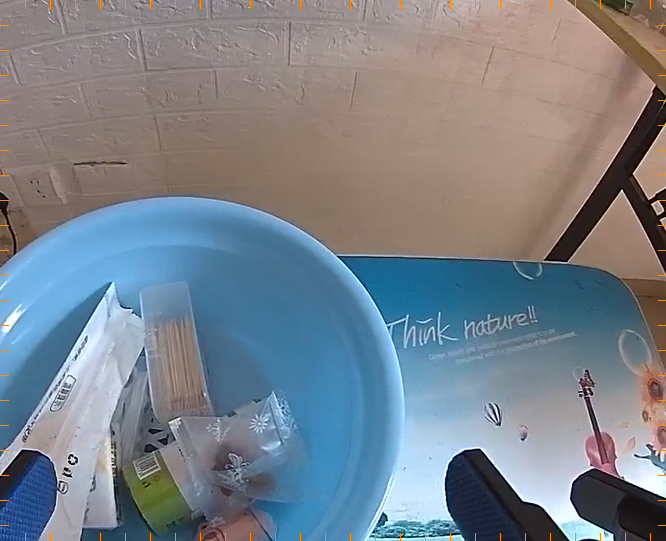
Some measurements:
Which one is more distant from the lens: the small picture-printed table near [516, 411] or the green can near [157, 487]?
the small picture-printed table
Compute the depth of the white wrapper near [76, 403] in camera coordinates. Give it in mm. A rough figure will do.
214 mm
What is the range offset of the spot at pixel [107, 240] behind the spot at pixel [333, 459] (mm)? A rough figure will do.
36 mm
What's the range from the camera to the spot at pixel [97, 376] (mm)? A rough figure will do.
236 mm
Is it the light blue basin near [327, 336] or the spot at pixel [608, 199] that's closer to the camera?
the light blue basin near [327, 336]
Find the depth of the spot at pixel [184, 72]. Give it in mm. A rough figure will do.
588 mm
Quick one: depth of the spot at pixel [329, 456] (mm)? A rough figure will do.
238 mm
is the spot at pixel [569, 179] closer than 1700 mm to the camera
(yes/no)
yes
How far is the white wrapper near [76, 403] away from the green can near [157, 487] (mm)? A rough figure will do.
63 mm
